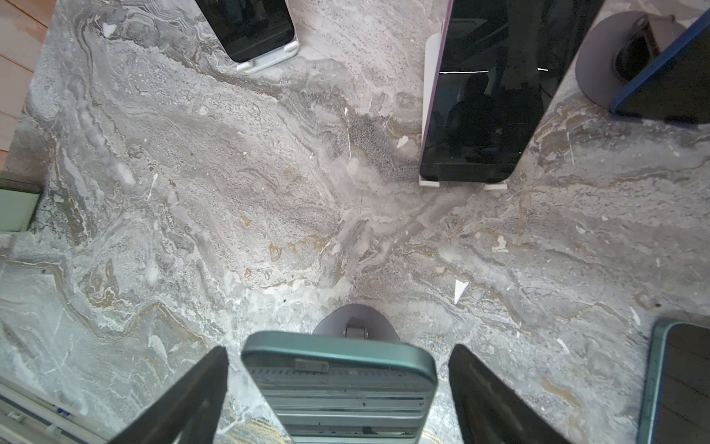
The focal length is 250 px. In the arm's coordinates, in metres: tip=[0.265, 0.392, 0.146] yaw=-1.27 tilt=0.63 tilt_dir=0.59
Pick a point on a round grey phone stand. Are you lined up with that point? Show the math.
Round grey phone stand: pixel (355, 320)
Where the gripper would land if lowered straight down: (334, 359)
Offset right in the picture ≈ -0.009 m, ignoring height (the point only appears right of the landing spot because of the viewpoint)
Offset up in the picture ≈ -0.019 m, ignoring height (the point only appears above the landing spot because of the viewpoint)
Picture right, in the arm's axes = (cos(yaw), sin(yaw)) = (cos(-1.27), sin(-1.27)) = (0.296, -0.955)
Picture up, in the arm's axes = (-sin(yaw), cos(yaw)) = (0.955, 0.296)
Move = offset right * picture right + offset up * picture up = -0.009 * (0.296, -0.955) + (-0.019) * (0.955, 0.296) = (-0.021, 0.003) m
Goal = tip + move = (0.265, 0.392) + (-0.021, 0.003) = (0.244, 0.395) m
Distance to move = sqrt((-0.021)^2 + 0.003^2) = 0.021 m
Lined up (within 0.02 m)? 0.021 >= 0.02, so no
